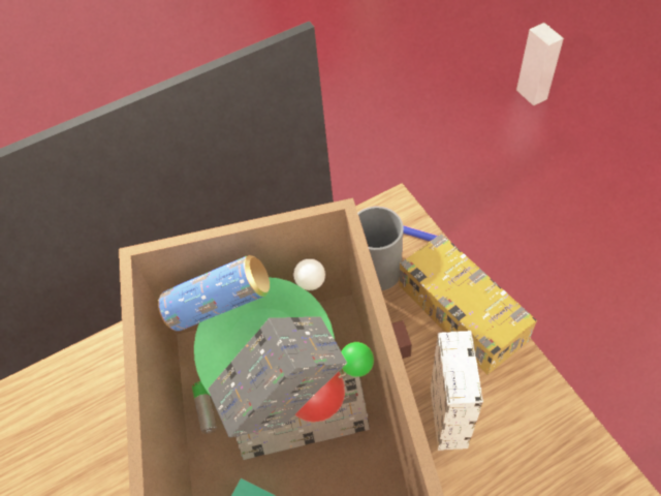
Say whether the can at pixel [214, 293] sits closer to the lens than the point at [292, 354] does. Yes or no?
no
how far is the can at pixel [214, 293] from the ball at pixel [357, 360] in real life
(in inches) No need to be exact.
7
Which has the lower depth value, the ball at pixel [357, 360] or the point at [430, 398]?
ball at pixel [357, 360]
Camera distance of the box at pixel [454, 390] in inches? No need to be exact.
29
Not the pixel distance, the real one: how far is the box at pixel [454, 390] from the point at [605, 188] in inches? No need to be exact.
68
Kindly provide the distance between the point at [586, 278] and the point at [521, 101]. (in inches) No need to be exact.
31
